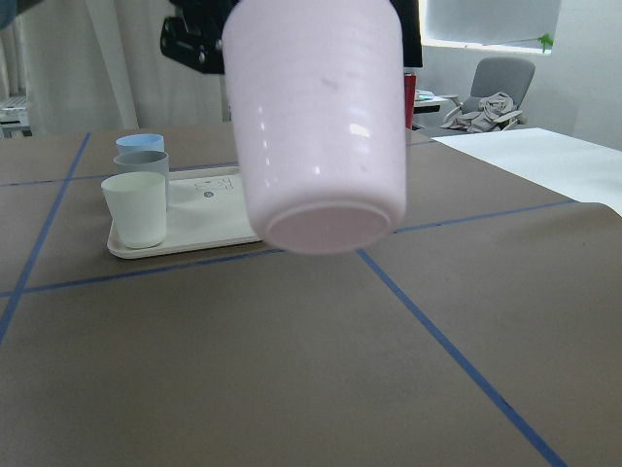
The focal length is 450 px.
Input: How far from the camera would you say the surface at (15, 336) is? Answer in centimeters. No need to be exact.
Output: Estimated at 43 centimeters.
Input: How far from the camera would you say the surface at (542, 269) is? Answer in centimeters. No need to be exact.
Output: Estimated at 53 centimeters.
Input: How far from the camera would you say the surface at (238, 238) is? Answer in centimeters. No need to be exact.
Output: Estimated at 59 centimeters.
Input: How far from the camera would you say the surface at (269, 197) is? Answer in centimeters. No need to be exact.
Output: Estimated at 18 centimeters.
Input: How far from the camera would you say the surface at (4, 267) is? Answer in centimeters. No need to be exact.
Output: Estimated at 54 centimeters.
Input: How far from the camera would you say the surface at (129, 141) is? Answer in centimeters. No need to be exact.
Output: Estimated at 76 centimeters.
